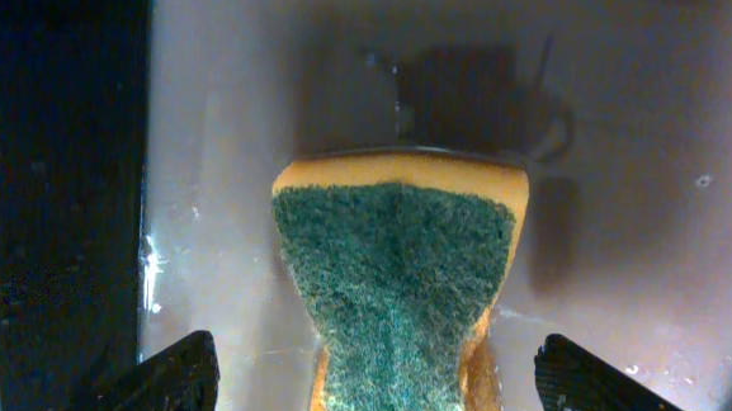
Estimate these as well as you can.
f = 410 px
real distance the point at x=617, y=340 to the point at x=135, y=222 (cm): 13.7
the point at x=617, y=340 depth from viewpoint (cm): 10.7
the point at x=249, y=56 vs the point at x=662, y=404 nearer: point at x=662, y=404
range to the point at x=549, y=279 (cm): 10.6
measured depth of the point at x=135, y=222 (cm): 11.9
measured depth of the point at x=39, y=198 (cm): 9.3
